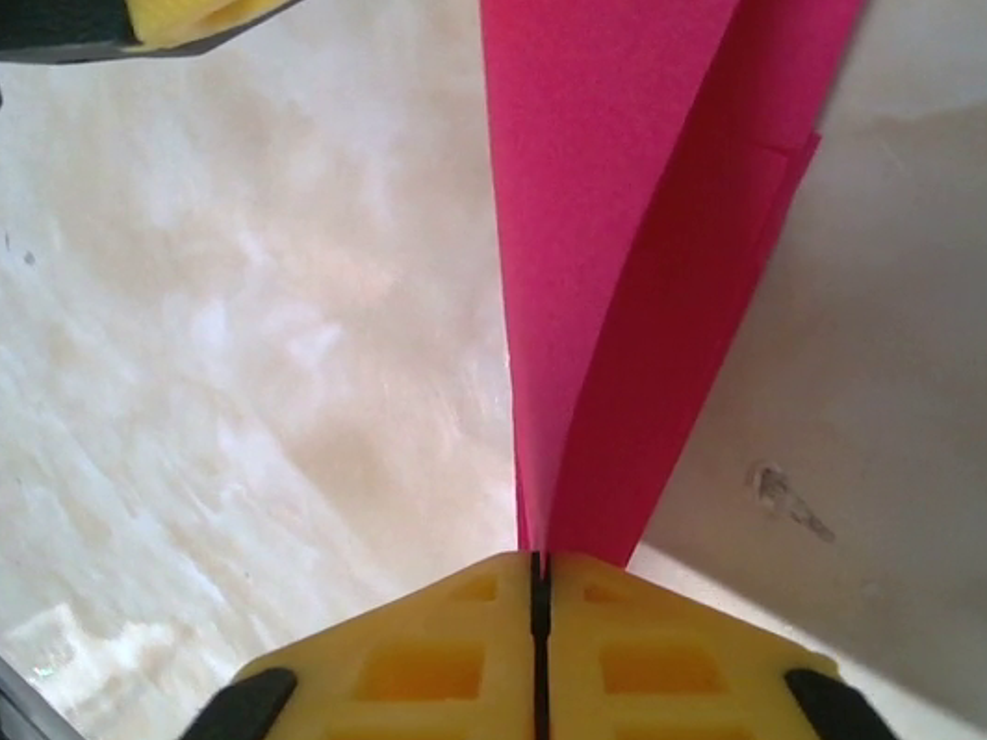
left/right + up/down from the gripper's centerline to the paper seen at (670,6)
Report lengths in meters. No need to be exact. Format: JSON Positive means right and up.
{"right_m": 0.01, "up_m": 0.07}

